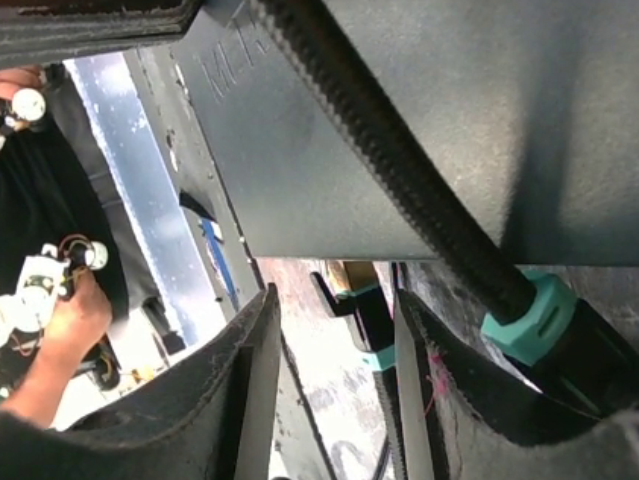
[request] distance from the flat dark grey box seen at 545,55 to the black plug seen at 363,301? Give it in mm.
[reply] 97 millimetres
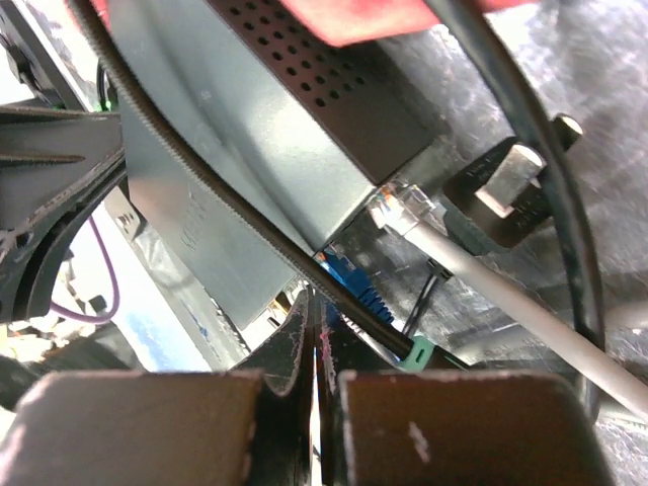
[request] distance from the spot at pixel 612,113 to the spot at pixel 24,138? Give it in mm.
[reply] 234 millimetres
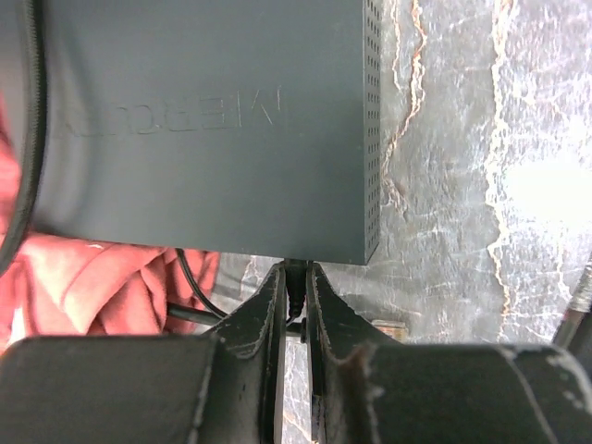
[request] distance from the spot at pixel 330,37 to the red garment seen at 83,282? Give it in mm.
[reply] 140 millimetres
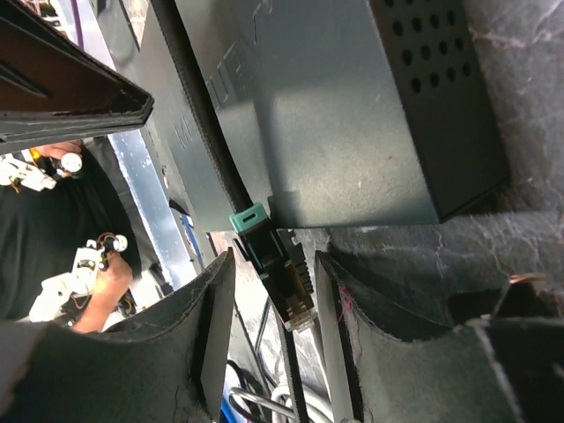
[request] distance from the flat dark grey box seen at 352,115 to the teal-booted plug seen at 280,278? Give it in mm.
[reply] 62 millimetres
